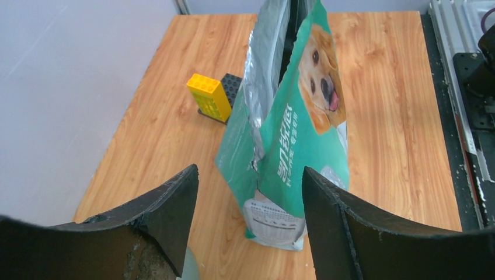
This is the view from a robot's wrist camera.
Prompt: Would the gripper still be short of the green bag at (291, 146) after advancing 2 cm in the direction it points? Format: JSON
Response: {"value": true}

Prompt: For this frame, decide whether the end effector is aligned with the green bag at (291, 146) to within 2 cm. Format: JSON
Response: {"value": false}

